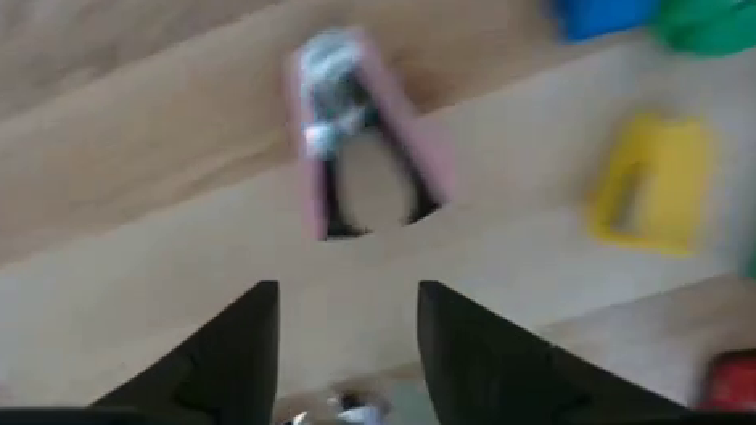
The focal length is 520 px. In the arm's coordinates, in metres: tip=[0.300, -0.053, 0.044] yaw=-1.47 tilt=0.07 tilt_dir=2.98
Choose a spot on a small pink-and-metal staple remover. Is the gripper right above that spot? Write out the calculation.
Small pink-and-metal staple remover: pixel (353, 129)
Spot straight below the gripper: (343, 219)
Error right in the picture ≈ 0.003 m
Error up in the picture ≈ 0.025 m
Picture right, in the arm's axes = (cos(yaw), sin(yaw)) = (cos(-1.47), sin(-1.47)) = (0.101, -0.995)
Picture up, in the arm's axes = (-sin(yaw), cos(yaw)) = (0.995, 0.101)
Move = error right × picture right + error up × picture up = 0.003 × (0.101, -0.995) + 0.025 × (0.995, 0.101) = (0.025, 0.000) m
Target = tip + move = (0.300, -0.053) + (0.025, 0.000) = (0.325, -0.053) m
Length of the move = √(0.025² + 0.000²) = 0.025 m
Lined up (within 0.02 m)? 0.025 ≥ 0.02, so no
